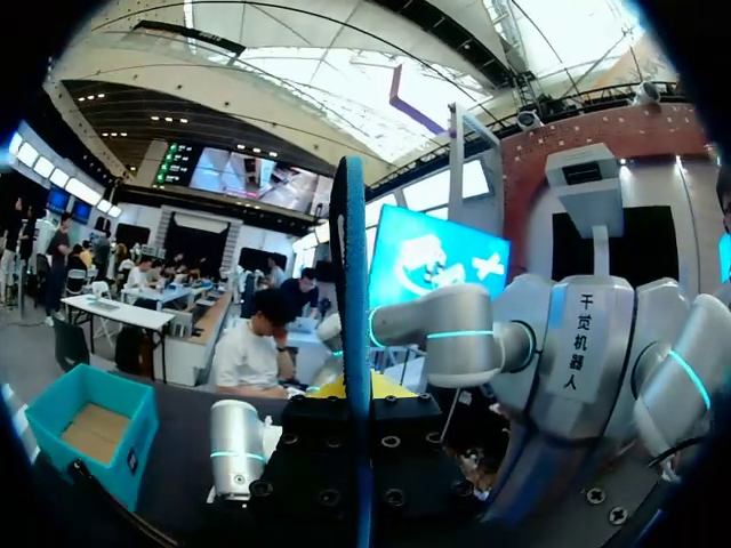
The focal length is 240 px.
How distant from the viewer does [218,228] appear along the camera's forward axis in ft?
18.228

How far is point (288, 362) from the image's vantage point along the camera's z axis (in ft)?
4.662

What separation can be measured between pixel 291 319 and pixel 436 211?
2748 millimetres

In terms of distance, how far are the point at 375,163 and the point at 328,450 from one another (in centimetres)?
634.1

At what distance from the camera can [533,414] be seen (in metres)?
0.405

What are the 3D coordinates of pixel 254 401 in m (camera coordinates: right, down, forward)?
(-0.445, 0.495, 0.825)

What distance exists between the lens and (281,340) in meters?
1.361

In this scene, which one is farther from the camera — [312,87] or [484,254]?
[312,87]

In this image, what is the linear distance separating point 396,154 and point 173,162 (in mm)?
6326

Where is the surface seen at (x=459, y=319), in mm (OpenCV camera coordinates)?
(153, 62, 359)

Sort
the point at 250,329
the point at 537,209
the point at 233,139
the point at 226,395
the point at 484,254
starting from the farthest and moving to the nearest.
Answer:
1. the point at 233,139
2. the point at 537,209
3. the point at 484,254
4. the point at 250,329
5. the point at 226,395

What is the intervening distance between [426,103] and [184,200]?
6.595 metres

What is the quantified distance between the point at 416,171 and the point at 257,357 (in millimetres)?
4719

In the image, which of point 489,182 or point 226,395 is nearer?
point 226,395

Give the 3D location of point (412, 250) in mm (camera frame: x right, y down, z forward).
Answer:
(308, -182, 1470)

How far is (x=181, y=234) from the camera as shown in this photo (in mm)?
5082

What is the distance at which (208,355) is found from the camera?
2.079m

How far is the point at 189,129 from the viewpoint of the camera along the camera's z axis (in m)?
4.096

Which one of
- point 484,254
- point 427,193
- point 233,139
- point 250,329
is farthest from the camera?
point 233,139

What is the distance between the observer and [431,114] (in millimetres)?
1735

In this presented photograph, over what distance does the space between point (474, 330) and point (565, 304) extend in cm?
22.8

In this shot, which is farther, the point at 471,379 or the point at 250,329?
the point at 250,329

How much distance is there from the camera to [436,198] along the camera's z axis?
3262 millimetres
